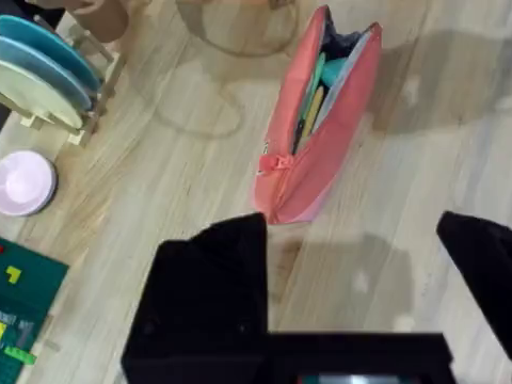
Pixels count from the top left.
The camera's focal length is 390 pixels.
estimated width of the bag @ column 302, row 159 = 3.2 inches
